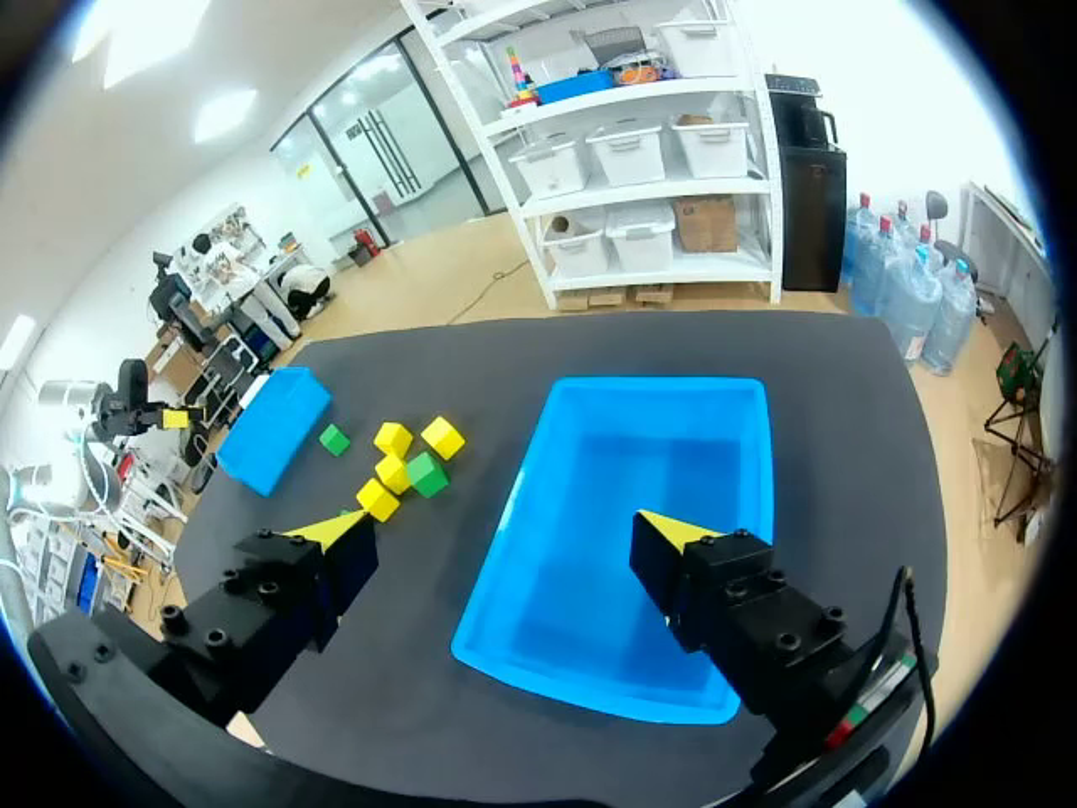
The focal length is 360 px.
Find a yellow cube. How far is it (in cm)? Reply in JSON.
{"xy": [446, 441], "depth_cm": 37.3}
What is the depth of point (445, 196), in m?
3.28
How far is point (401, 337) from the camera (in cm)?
61.7
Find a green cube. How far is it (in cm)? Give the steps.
Pixel: (428, 478)
Edge pixels: (415, 457), (438, 492)
Size in pixels = √((438 - 415)² + (492 - 457)²) = 42 px
Actual size ≈ 4.4 cm
Distance = focal length · actual size / size in pixels = 360 · 4.4 / 42 = 37.7 cm
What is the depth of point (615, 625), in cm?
21.0
